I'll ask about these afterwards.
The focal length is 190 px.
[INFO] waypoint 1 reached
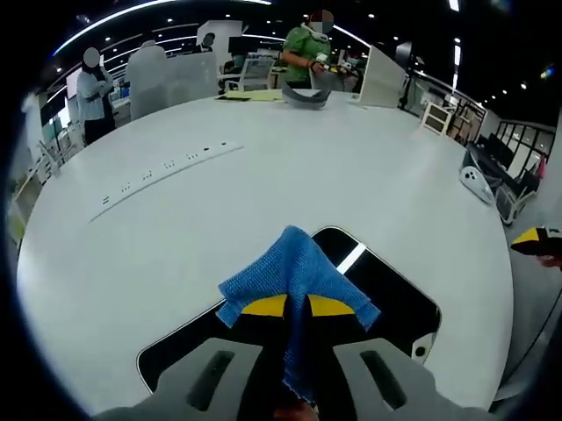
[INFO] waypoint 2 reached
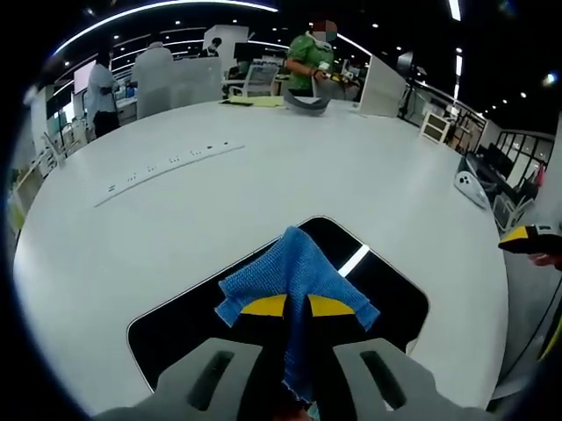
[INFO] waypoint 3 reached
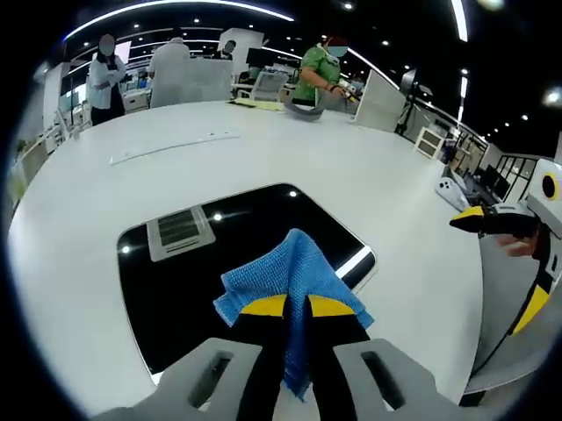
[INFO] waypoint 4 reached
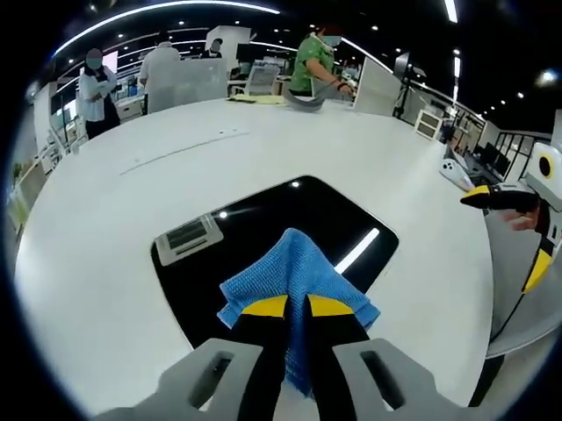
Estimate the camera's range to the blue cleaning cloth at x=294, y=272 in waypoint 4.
roughly 12.4 centimeters
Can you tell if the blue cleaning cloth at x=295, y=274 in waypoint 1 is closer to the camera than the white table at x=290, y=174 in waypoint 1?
yep
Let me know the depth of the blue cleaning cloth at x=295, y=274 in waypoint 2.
roughly 12.2 centimeters
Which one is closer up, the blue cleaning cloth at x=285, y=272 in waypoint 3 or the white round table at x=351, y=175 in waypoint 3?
the blue cleaning cloth
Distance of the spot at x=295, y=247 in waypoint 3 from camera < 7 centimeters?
nope
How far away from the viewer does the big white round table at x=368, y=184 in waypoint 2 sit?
roughly 28.1 centimeters
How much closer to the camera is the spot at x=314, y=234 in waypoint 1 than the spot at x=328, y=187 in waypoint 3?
11.1 centimeters
